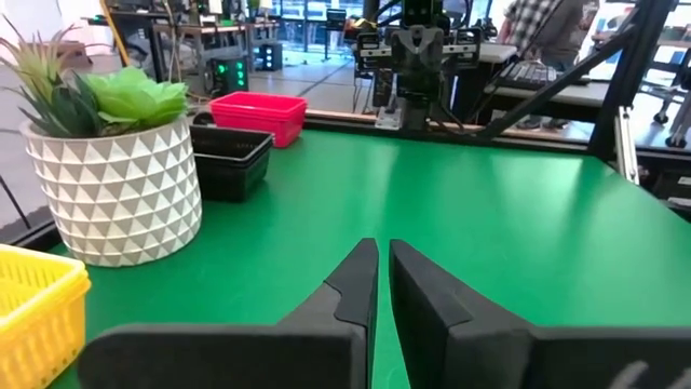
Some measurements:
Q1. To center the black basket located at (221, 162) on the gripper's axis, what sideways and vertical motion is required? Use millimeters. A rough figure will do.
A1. 160 millimetres left; 46 millimetres down.

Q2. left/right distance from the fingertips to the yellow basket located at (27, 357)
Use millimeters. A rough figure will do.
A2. 195 millimetres left.

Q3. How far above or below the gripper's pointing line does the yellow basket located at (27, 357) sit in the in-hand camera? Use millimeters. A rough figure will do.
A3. 99 millimetres down.

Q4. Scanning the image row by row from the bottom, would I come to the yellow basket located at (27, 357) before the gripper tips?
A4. Yes.

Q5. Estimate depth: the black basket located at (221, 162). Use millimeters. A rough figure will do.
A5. 410 millimetres.

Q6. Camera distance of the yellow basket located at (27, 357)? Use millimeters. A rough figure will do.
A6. 199 millimetres.

